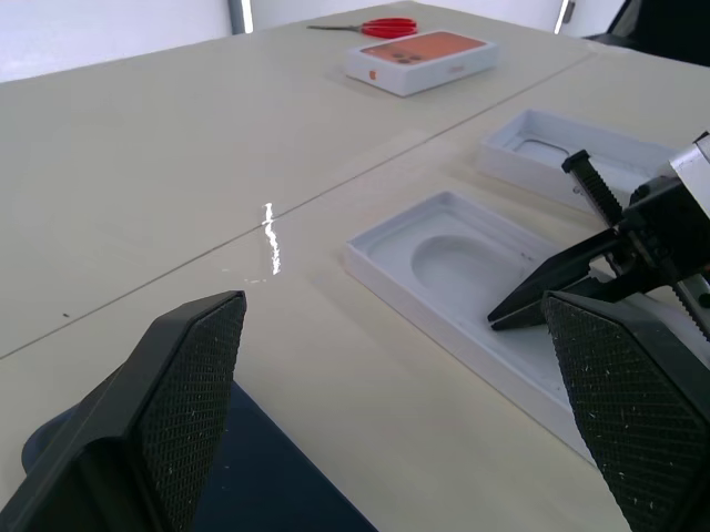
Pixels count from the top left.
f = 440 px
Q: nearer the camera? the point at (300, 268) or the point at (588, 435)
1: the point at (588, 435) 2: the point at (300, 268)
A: 1
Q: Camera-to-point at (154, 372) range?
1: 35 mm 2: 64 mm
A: 2
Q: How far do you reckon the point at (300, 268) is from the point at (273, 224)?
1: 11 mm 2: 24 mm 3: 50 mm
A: 3
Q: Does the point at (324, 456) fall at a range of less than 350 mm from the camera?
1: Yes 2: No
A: 1
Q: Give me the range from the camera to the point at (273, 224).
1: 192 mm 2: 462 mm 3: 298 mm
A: 3
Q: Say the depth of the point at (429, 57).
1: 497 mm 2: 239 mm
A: 1
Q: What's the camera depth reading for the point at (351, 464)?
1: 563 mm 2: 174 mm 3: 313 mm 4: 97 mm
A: 2
